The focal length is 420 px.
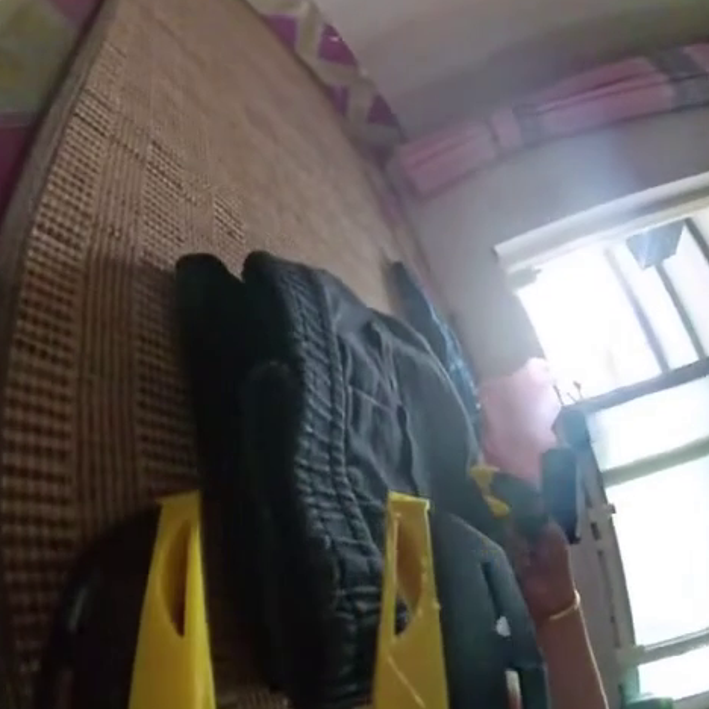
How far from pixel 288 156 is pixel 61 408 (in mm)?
549

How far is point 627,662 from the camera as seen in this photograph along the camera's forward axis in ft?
3.843

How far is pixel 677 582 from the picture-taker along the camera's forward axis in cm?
122.1

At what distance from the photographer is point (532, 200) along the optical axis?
1.769m

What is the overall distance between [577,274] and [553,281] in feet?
0.373

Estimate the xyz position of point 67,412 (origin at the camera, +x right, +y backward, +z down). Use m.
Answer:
(-0.098, -0.126, 0.015)

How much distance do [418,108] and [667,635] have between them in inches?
96.91

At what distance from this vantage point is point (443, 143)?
1831 mm

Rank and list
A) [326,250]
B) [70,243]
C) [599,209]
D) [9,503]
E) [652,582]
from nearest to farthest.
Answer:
[9,503] < [70,243] < [326,250] < [652,582] < [599,209]

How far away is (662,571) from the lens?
49.56 inches

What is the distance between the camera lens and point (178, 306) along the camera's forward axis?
0.211m

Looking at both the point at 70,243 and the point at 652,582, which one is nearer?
the point at 70,243

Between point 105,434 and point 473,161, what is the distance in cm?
205.0

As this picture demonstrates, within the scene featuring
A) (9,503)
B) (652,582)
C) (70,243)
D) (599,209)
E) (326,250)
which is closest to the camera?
(9,503)

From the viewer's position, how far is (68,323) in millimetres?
144

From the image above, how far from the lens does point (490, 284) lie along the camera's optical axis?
5.737 feet

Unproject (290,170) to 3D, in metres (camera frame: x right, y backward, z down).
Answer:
(-0.078, -0.554, -0.247)

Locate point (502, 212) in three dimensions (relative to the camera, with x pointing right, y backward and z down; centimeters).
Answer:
(63.0, -180.7, -63.2)

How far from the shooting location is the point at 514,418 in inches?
46.81

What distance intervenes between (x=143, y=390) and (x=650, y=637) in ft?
6.284

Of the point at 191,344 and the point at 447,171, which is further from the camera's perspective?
the point at 447,171

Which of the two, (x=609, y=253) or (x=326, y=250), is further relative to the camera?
(x=609, y=253)

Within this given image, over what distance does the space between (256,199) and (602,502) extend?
1546 mm
